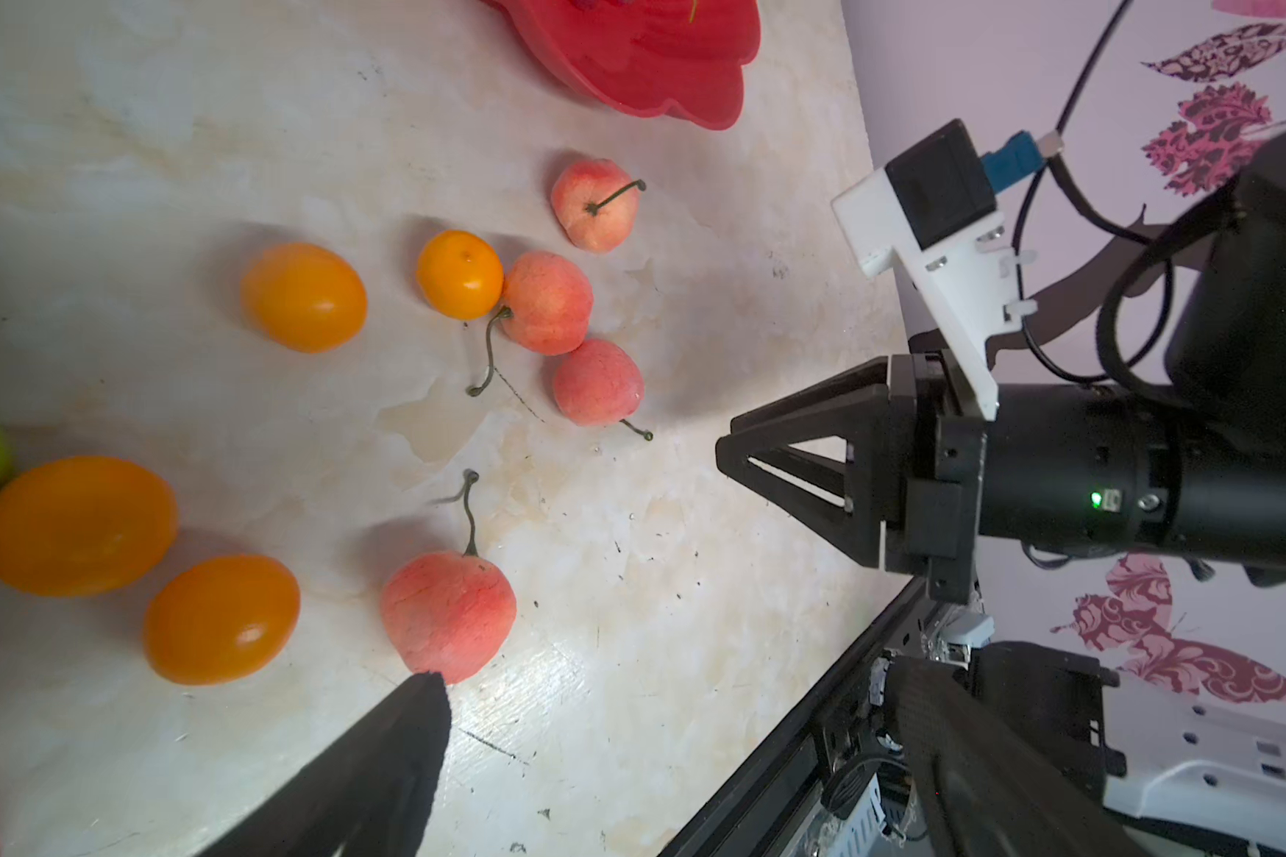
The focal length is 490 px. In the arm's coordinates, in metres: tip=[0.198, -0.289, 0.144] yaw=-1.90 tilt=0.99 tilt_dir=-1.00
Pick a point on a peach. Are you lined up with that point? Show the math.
Peach: at (448, 616)
Where the gripper would land if lowered vertically: (465, 646)
Offset right in the picture ≈ -0.006 m
Offset up in the picture ≈ 0.009 m
Picture right, in the arm's axes = (cos(yaw), sin(yaw)) = (cos(-1.90), sin(-1.90)) = (-0.323, -0.946)
Picture up, in the arm's axes = (-sin(yaw), cos(yaw)) = (0.946, -0.323)
Move = offset right × picture right + offset up × picture up = -0.006 × (-0.323, -0.946) + 0.009 × (0.946, -0.323) = (0.010, 0.003) m
Goal = tip + move = (0.198, -0.289) + (0.010, 0.003) = (0.208, -0.286) m
Distance to move = √(0.010² + 0.003²) = 0.010 m
Lined up (within 0.02 m)? 0.010 < 0.02, so yes
